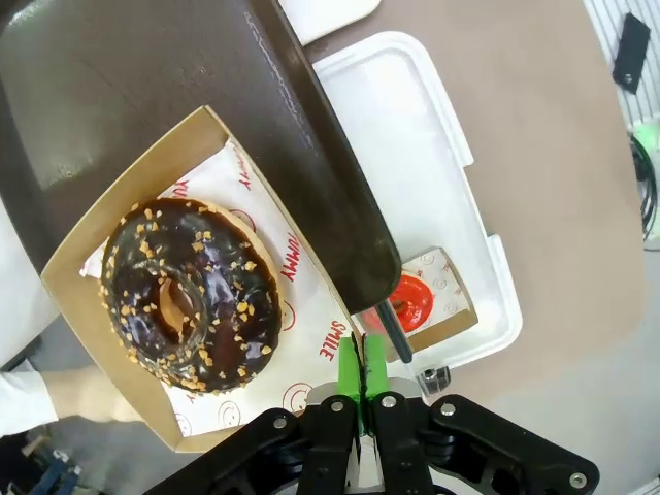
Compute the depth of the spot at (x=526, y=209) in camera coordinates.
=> 44.6 cm.
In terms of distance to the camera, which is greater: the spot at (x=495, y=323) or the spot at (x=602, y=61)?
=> The spot at (x=495, y=323).
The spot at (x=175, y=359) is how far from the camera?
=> 14.6 cm.
